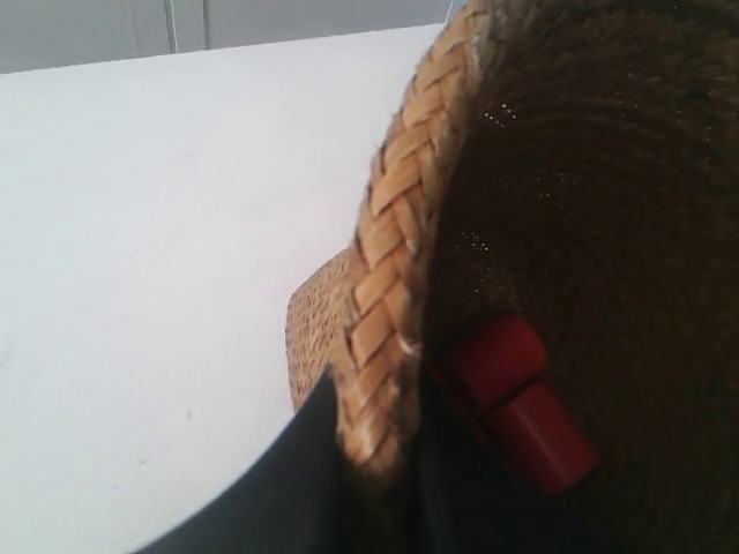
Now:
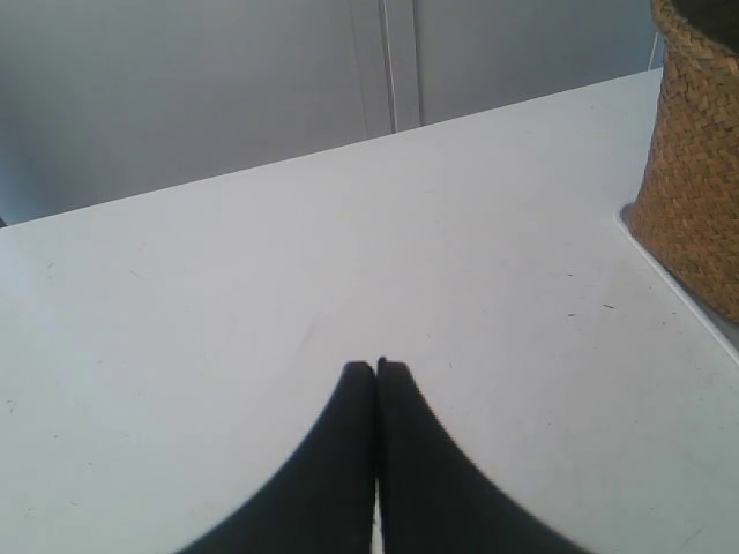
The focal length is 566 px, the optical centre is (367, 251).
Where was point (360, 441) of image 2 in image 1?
on the gripper
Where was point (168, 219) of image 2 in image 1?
out of view
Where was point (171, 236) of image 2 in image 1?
out of view
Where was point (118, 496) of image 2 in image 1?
out of view
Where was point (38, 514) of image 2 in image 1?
out of view
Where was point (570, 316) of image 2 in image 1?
hidden
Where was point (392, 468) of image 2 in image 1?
on the gripper
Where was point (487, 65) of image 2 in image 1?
out of view
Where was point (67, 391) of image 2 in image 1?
out of view
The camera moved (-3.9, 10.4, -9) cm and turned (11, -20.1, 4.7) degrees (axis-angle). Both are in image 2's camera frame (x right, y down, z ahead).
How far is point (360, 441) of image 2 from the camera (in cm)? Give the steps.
Same point in image 1: it moves with the camera, so can't triangulate
Estimated depth: about 8.5 cm
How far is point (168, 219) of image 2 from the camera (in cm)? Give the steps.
Same point in image 1: out of view, so can't triangulate
Estimated depth: about 67.3 cm
